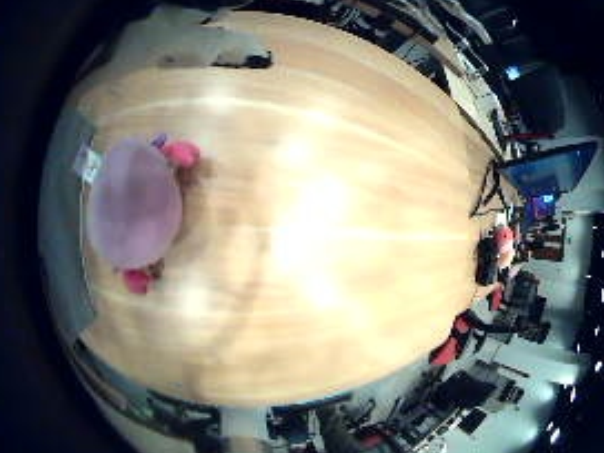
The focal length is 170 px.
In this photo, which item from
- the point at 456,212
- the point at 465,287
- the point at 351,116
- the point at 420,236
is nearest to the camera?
the point at 351,116

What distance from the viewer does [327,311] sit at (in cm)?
22.9

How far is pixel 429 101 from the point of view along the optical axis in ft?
0.817

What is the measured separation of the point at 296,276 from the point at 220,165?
0.544 feet

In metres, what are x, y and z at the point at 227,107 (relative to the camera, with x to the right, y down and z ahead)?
(-0.104, -0.149, 0.180)

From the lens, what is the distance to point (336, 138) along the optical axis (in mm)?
212

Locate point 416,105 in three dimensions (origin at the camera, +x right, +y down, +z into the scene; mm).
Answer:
(228, -257, 240)

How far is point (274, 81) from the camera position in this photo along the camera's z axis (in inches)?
7.37

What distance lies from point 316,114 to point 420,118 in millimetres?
236

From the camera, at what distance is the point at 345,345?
0.789ft

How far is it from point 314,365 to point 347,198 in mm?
274

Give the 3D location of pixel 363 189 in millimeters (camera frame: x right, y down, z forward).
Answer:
(87, -53, 226)

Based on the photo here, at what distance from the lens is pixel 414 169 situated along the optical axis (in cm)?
24.5

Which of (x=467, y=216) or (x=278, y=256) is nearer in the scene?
(x=278, y=256)

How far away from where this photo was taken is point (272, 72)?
185mm

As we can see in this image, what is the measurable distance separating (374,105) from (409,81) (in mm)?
162

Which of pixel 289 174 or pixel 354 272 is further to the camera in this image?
pixel 354 272

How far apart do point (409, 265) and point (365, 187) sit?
167 mm

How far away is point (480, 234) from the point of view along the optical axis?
39.2 centimetres

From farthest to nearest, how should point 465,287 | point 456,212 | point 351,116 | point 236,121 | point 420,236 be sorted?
point 465,287 > point 456,212 > point 420,236 > point 351,116 > point 236,121

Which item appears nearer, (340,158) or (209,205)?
(209,205)

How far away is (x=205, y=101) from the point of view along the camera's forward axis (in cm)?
17.3

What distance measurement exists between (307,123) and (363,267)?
22.3 centimetres
